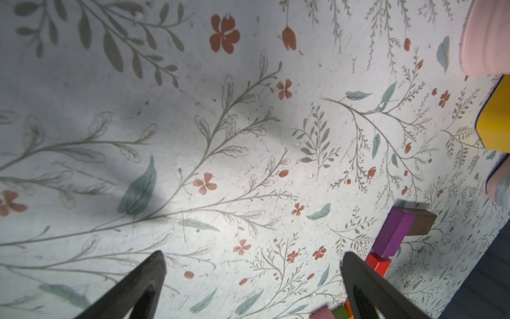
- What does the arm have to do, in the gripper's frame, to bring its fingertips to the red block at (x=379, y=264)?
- Should be 6.0 in right, 4.6 in down and 3.1 in forward.
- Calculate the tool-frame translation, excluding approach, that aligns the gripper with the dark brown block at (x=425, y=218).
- In the gripper frame, pointing the fingers straight at the dark brown block at (x=425, y=218) calls for a shift of 8.6 in right and 3.1 in down.
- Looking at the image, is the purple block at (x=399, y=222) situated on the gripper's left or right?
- Right, as far as I can tell.
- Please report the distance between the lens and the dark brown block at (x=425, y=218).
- I'd estimate 9.0 in.
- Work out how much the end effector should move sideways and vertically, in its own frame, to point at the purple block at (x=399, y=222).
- The sideways and vertical offset from the gripper's axis to the purple block at (x=399, y=222) is 6.6 in right and 2.6 in down.
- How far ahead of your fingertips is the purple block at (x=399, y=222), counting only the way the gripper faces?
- Looks like 3.6 in.
